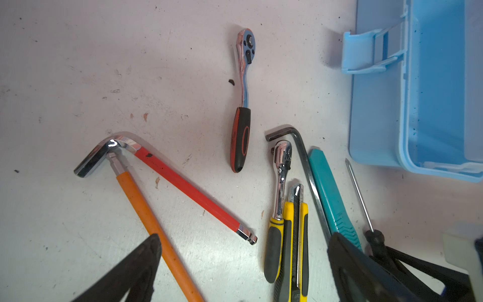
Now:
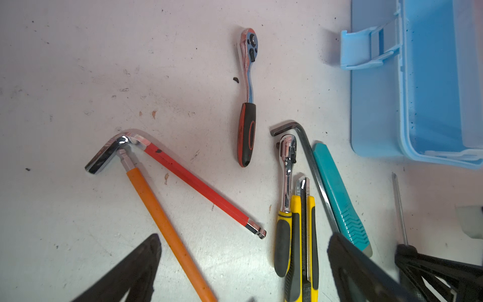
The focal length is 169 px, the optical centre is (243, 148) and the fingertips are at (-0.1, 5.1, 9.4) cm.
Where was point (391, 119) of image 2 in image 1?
[391, 128]
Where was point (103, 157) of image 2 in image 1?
[92, 161]
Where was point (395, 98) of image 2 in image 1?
[396, 107]
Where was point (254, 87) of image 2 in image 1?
[250, 90]
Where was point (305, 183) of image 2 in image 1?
[299, 190]
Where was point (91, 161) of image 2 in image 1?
[80, 164]
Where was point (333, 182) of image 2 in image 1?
[328, 189]
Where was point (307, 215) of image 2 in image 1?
[300, 222]
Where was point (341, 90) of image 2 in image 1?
[342, 94]
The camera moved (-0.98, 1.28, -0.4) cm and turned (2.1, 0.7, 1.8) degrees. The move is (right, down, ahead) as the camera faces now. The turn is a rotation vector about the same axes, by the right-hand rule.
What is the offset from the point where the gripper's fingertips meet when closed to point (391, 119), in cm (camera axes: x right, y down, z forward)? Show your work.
In image 1: (391, 128)
Lens distortion: small
Corrected for the turn = (391, 128) rotated by (-2.1, -0.7, -1.8) degrees = (386, 130)
Shift in y = 130 - 119 = 11 px
Pixels from centre = 130 - 148 = -18 px
Depth = (focal length × move down - pixels from centre × move ahead) / shift = (169 × 1.28 - (-18) × (-0.4)) / 11 = (216.32 - 7.2) / 11 = 209.12 / 11 = 19.0 cm
Right of the camera ≈ 16.7 cm
Down from the camera ≈ -3.1 cm
Offset = (right, down, depth) - fingertips = (16.7, -3.1, 19.0) - (-0.1, 5.1, 9.4) = (16.8, -8.2, 9.6) cm
Between the fingers? no
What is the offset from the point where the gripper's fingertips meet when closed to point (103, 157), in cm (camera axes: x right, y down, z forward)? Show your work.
In image 1: (92, 161)
Lens distortion: small
Corrected for the turn = (92, 161) rotated by (-2.1, -0.7, -1.8) degrees = (88, 172)
Shift in x = 88 - 103 = -15 px
Pixels from centre = 88 - 243 = -155 px
Depth = (focal length × move right - pixels from centre × move ahead) / shift = (169 × (-0.98) - (-155) × (-0.4)) / (-15) = (-165.62 - 62) / (-15) = -227.62 / (-15) = 15.2 cm
Right of the camera = (x - centre x) × depth / focal length = (103 - 243) × 15.2 / 169 = -12.6 cm
Down from the camera = (y - centre y) × depth / focal length = (157 - 148) × 15.2 / 169 = 0.8 cm
Offset = (right, down, depth) - fingertips = (-12.6, 0.8, 15.2) - (-0.1, 5.1, 9.4) = (-12.5, -4.3, 5.8) cm
Between the fingers? no
